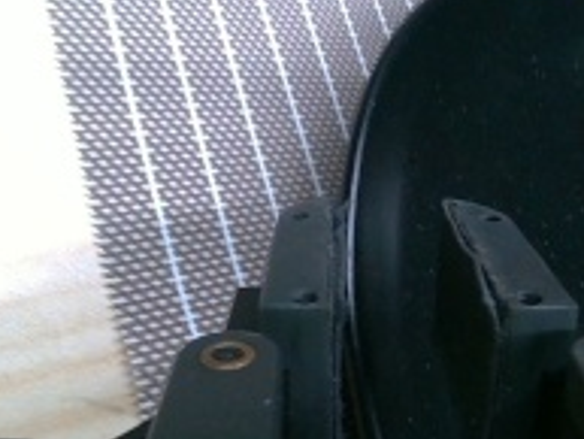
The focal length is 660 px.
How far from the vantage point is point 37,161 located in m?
0.123

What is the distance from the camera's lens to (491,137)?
0.175m

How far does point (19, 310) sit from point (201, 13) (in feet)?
0.256

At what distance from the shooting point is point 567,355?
0.244 ft

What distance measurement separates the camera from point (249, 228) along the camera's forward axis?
0.139 m

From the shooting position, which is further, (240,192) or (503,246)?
(240,192)

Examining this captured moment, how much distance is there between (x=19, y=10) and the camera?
13.1 cm

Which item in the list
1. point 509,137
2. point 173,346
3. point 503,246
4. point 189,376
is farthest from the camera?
point 509,137

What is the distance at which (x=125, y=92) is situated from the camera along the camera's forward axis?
0.136 meters

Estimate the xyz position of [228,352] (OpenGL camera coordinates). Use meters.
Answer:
(-0.007, -0.014, -0.071)

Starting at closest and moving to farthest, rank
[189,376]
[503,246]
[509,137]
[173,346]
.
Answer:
[189,376] < [503,246] < [173,346] < [509,137]

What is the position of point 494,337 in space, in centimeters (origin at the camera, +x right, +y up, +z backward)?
(2.3, -1.4, -7.4)

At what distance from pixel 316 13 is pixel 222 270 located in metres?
0.077

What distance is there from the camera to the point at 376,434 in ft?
0.298

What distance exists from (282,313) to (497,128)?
0.123 meters

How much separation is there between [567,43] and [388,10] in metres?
0.059

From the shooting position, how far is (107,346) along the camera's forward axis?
0.117 m

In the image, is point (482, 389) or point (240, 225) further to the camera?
point (240, 225)

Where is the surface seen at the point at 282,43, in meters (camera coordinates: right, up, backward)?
(-0.002, 0.043, -0.161)

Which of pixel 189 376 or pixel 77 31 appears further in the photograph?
pixel 77 31

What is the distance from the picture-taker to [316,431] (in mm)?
75

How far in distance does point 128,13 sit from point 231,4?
2.6 cm
